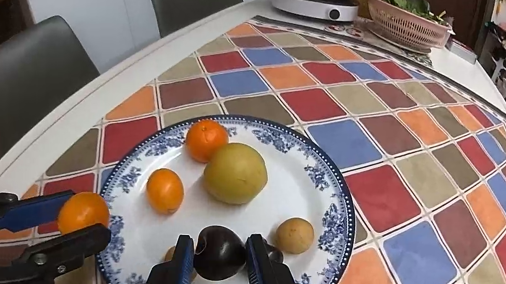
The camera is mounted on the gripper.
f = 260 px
Prompt: Is the bright orange mandarin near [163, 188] or the yellow-green fruit near [235, 174] longer in real life?
Response: the yellow-green fruit

Prompt: hey, in this photo is the tangerine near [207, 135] on the left or right side of the blue-patterned white china plate near [305, 186]?
Response: left

Prompt: On the screen, to get to the bright orange mandarin, which vertical direction does the tangerine need to take?
Response: down

Prompt: Is it left or right that the bright orange mandarin needs to move in order to be horizontally centred in the image?
Response: right

Prompt: What 3D move in camera directions (left/right, up/down, forward/back) takes the blue-patterned white china plate near [305, 186] to the position of the yellow-green fruit near [235, 174]?
Response: left 6.3cm, up 1.0cm, back 2.9cm

